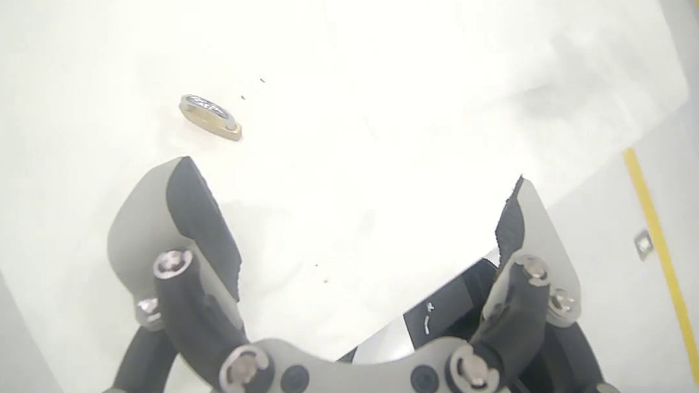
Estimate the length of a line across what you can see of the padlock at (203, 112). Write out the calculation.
Physical span ≈ 5.1 cm
Edges: (180, 101), (242, 132)
Span in the image = √((242 − 180)² + (132 − 101)²) = 69 px
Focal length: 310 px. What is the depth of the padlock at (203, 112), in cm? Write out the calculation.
Depth = focal length × physical span ÷ span in the image = 310 × 5.1 ÷ 69 = 22.9 cm
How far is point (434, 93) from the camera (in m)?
0.34
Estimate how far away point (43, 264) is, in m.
0.21
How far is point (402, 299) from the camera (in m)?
0.31
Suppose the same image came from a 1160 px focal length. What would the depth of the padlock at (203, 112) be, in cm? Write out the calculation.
Depth = focal length × physical span ÷ span in the image = 1160 × 5.1 ÷ 69 = 85.7 cm
